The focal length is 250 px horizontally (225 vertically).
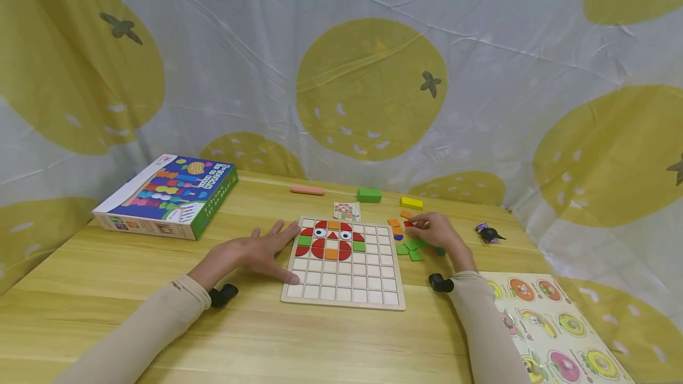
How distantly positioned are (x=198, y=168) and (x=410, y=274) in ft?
1.782

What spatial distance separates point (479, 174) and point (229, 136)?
660 millimetres

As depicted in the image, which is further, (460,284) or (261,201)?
(261,201)

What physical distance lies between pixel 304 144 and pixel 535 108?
0.534m

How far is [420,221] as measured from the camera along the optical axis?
24.96 inches

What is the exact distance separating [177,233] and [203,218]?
0.053m

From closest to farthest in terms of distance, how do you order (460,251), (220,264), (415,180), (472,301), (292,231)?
(220,264) < (472,301) < (460,251) < (292,231) < (415,180)

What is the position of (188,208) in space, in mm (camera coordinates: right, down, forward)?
(-313, 36, 491)

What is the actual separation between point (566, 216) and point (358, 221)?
49.6 centimetres

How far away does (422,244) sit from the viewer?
588 mm

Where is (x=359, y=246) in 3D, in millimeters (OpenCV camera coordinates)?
(24, 130, 547)

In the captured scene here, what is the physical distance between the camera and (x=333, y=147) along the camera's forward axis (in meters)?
0.641

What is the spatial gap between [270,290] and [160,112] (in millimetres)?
515

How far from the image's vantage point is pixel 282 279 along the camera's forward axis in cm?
44.8

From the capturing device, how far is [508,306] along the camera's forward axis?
494 millimetres

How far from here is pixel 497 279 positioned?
541 millimetres

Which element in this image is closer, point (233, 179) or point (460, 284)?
point (460, 284)

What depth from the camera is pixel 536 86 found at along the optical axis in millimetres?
517

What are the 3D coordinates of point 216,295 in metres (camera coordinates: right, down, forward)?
(-0.214, 0.185, 0.407)

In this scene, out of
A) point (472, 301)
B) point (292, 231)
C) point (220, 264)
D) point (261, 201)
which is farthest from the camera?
point (261, 201)

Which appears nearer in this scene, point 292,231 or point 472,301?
point 472,301

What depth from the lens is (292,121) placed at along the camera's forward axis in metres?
0.593

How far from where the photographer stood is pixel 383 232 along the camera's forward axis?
59.6cm
